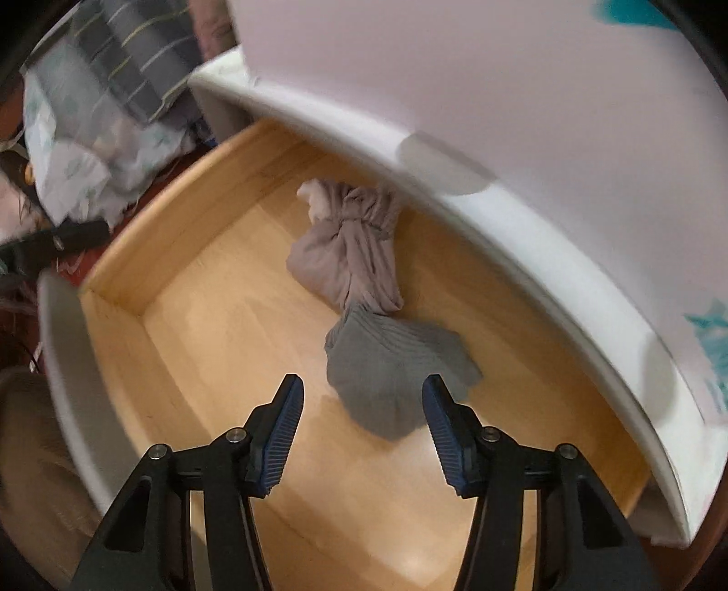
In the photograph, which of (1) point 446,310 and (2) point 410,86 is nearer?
(2) point 410,86

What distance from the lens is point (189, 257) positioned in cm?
19.5

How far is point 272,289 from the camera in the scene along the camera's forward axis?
21.4 cm

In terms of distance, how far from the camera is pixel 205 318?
20.8 cm

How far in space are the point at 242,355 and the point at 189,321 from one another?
0.062 meters

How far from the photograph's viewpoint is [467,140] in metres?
0.070

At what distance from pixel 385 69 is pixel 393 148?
0.093 feet

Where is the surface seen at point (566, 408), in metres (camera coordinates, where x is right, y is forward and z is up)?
(0.167, 0.175, -0.081)

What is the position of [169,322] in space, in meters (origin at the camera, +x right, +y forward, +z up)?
(-0.172, 0.207, -0.011)

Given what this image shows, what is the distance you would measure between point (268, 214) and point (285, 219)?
1.7cm

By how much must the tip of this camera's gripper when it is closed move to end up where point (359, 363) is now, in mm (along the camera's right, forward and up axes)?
(-3, 31, 5)

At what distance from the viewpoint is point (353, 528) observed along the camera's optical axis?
0.518ft

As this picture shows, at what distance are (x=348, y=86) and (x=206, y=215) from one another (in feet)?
0.501

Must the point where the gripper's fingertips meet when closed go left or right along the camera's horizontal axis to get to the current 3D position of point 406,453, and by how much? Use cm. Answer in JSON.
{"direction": "right", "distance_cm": 3.0}

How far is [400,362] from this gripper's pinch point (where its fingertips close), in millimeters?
38

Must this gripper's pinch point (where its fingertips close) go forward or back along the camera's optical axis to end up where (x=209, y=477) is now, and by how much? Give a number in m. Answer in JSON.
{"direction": "back", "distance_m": 0.074}

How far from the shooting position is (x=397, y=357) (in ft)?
0.529

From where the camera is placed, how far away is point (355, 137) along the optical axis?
0.274ft

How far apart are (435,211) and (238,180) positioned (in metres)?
0.169

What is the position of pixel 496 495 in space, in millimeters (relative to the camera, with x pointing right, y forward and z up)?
(32, 51, -45)

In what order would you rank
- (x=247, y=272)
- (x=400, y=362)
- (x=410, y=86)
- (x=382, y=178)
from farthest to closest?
1. (x=247, y=272)
2. (x=400, y=362)
3. (x=382, y=178)
4. (x=410, y=86)

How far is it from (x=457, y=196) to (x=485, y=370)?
153mm

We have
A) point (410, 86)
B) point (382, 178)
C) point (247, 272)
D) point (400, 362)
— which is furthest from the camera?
point (247, 272)

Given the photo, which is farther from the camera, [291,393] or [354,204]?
[354,204]

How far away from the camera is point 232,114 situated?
15.6 cm

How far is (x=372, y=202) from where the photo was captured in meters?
0.181

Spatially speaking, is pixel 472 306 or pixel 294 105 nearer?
pixel 294 105
